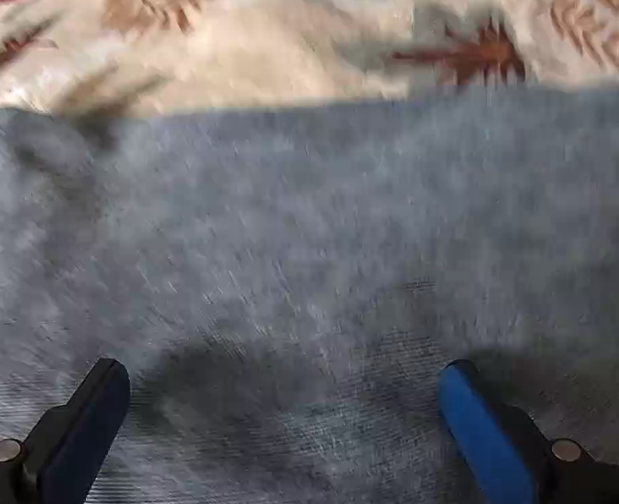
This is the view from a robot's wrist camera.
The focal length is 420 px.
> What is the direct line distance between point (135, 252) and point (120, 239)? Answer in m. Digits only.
0.009
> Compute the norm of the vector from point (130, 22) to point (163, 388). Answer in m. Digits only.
0.285
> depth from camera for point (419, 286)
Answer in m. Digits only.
0.125
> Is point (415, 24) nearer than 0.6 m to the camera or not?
yes
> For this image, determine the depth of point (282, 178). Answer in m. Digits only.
0.159
